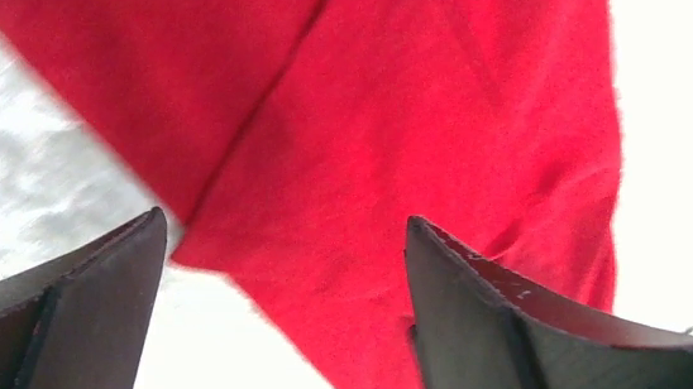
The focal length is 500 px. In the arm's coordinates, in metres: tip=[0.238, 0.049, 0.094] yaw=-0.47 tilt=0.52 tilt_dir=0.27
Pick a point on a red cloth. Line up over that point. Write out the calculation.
Red cloth: pixel (326, 49)
Spot straight below the gripper: (216, 114)
Error right in the image ≈ 0.051 m
Error up in the image ≈ 0.024 m
Image right, in the arm's axes = (cos(yaw), sin(yaw)) = (cos(-0.47), sin(-0.47)) = (0.892, -0.453)
Image up, in the arm's axes = (-sin(yaw), cos(yaw)) = (0.453, 0.892)
Move = error right · image right + error up · image up = 0.051 · (0.892, -0.453) + 0.024 · (0.453, 0.892) = (0.056, -0.002) m
Goal = tip + move = (0.238, 0.049) + (0.056, -0.002) = (0.294, 0.047) m
Length of the move = √(0.056² + (-0.002)²) = 0.056 m
Already lined up (within 0.02 m)? 0.056 ≥ 0.02, so no
